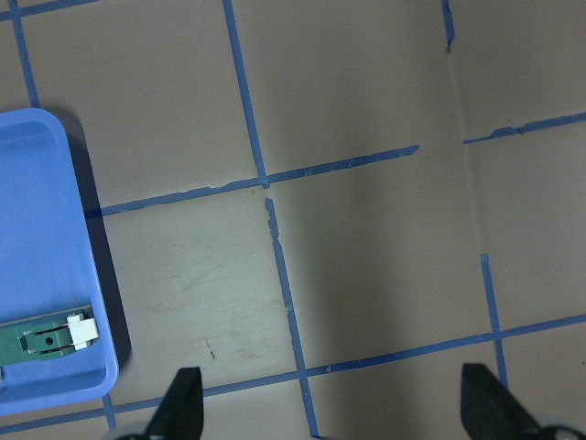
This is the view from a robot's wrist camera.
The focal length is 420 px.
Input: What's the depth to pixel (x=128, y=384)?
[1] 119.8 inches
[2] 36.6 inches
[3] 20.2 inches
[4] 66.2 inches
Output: 3
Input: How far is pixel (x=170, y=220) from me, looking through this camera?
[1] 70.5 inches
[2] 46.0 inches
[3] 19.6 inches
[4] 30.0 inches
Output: 3
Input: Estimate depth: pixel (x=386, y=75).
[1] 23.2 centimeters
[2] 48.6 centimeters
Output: 2
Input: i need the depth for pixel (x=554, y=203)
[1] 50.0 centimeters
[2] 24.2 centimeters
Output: 1
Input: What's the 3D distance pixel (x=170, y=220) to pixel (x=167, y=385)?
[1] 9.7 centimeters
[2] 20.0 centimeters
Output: 2
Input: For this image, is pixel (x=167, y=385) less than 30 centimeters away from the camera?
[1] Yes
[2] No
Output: 2
